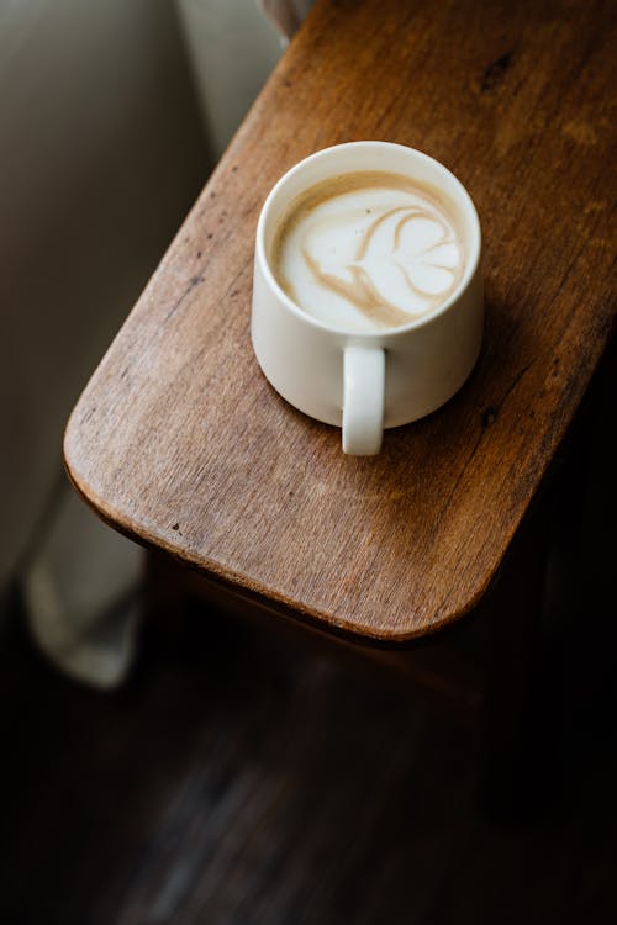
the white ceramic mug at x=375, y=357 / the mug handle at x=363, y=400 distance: 1.7 cm
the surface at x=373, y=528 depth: 64.6 cm
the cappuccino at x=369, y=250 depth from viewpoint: 64.7 cm
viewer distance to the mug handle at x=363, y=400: 60.6 cm
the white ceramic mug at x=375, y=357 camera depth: 60.8 cm
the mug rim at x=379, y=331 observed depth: 61.1 cm
